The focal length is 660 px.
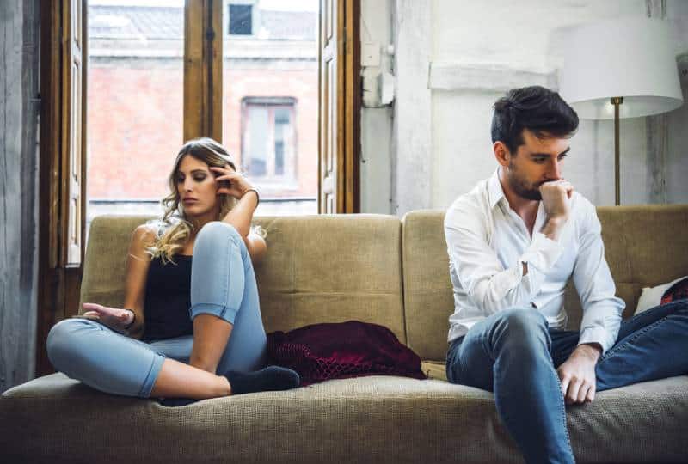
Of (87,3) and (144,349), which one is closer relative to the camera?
(144,349)

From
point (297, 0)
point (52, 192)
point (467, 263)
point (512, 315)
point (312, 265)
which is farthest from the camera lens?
point (297, 0)

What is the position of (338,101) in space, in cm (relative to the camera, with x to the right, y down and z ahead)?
(-2, -57, 290)

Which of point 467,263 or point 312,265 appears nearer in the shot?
point 467,263

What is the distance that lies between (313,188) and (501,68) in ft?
26.2

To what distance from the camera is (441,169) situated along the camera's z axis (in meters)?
2.96

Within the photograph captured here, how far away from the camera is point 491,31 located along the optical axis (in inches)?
117

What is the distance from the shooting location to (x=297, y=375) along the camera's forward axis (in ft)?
5.20

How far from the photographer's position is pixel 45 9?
2.78m

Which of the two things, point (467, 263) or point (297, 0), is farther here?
point (297, 0)

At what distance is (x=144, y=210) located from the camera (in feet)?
33.5

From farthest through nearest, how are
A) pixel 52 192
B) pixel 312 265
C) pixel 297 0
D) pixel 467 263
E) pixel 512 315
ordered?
pixel 297 0
pixel 52 192
pixel 312 265
pixel 467 263
pixel 512 315

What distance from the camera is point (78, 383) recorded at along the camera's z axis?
60.9 inches

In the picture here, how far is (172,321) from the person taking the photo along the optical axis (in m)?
1.87

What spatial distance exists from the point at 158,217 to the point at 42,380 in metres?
0.70

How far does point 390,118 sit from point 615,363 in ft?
5.57

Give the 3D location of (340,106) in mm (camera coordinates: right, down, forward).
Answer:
(-17, -551, 2898)

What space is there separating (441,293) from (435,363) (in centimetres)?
22

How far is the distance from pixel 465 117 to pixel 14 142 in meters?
1.93

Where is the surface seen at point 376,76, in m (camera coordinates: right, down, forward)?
(0.15, -0.70, 2.96)

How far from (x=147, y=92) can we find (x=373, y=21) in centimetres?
850

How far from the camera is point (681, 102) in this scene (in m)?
2.68

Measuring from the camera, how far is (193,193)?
2.04 m
